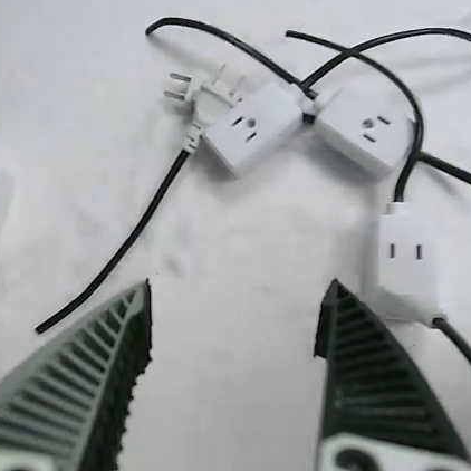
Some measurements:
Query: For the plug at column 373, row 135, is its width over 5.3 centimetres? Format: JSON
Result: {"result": false}
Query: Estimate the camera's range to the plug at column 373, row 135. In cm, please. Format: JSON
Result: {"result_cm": 24.5}
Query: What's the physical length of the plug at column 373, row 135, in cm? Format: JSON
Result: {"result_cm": 5.0}
